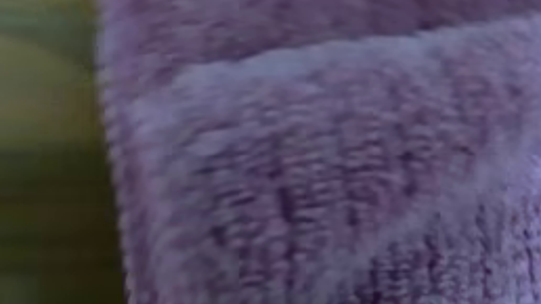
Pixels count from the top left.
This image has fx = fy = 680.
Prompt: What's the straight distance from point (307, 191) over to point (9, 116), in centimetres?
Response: ~3.9 centimetres

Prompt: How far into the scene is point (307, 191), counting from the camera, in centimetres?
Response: Close to 8.5 centimetres.

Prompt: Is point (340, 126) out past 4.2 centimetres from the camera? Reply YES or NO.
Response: YES

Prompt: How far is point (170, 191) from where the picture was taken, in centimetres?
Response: About 8.4 centimetres.

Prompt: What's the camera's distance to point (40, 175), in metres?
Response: It's about 0.090 metres away.

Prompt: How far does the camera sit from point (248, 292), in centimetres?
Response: Maybe 8.4 centimetres.

